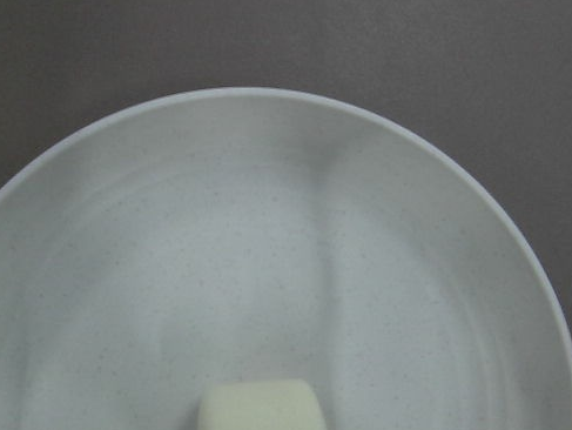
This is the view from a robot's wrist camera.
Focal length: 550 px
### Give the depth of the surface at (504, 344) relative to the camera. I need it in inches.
Approximately 7.4 inches.

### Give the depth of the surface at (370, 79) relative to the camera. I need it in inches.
Approximately 8.2 inches.

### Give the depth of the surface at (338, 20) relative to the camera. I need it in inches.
Approximately 8.3 inches.

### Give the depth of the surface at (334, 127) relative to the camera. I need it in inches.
Approximately 7.1 inches.

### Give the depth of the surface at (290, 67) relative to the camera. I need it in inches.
Approximately 8.0 inches.

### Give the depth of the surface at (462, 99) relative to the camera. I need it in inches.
Approximately 8.4 inches.

